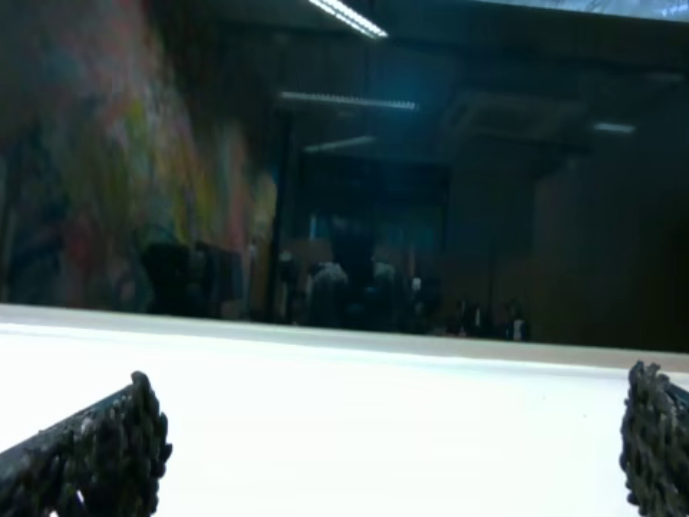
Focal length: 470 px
sensor-to-pixel (x=293, y=29) distance - 619 mm
pixel (x=405, y=264) z-depth - 610 mm
pixel (x=170, y=63) z distance from camera - 628 mm
camera-to-pixel (x=650, y=315) distance - 565 mm
